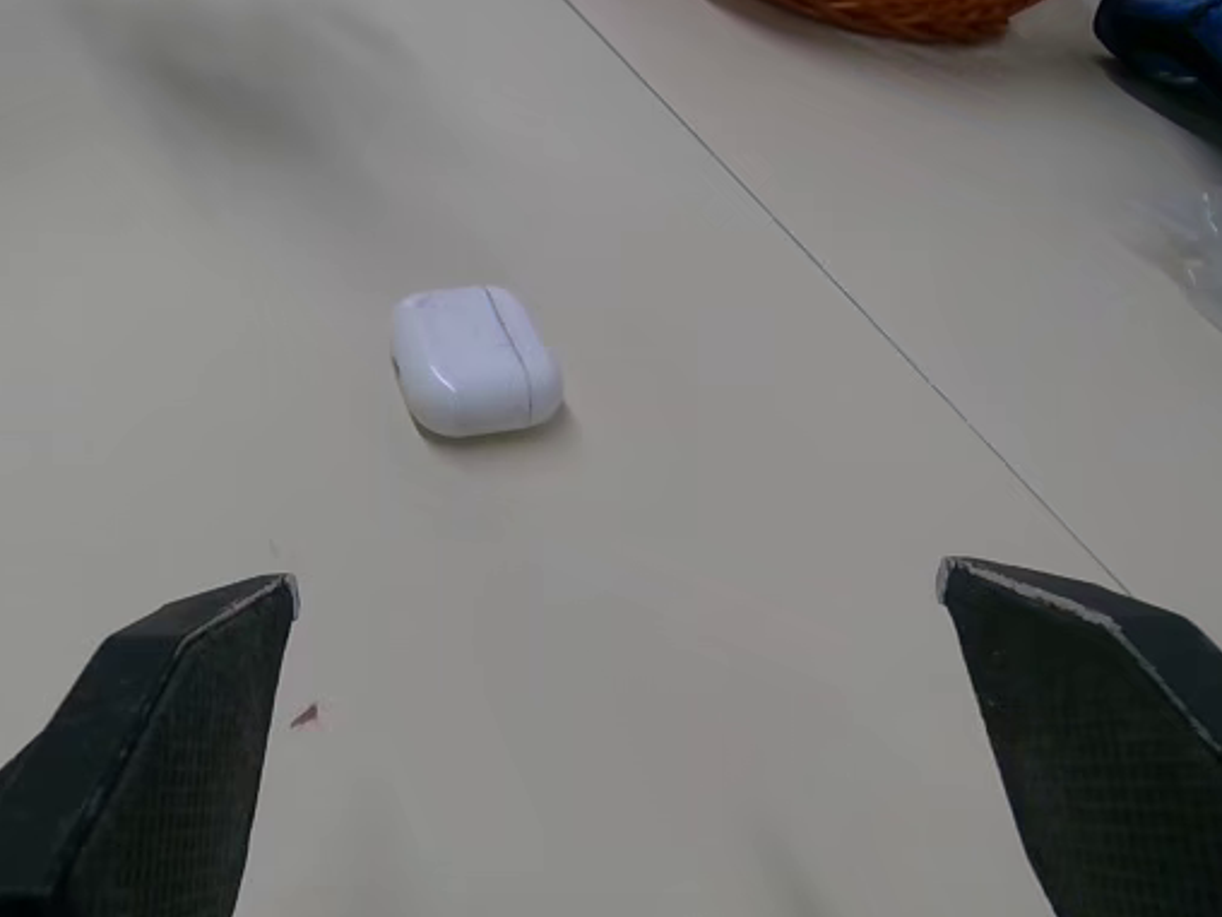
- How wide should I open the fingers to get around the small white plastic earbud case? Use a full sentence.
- The small white plastic earbud case measures 1.6 inches across.
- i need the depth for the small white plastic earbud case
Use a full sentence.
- From where the picture was taken, the small white plastic earbud case is about 9.6 inches away.
